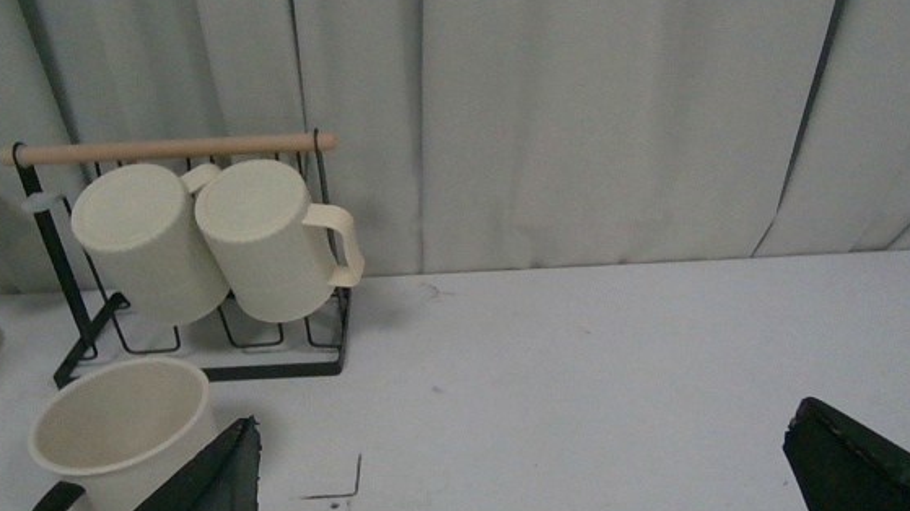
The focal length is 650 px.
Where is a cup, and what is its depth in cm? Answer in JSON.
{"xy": [135, 227], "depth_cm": 41.7}
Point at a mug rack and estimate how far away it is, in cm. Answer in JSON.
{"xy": [269, 358], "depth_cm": 53.4}
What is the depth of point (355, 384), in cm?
51.2
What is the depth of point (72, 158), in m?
0.481
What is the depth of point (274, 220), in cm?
42.1
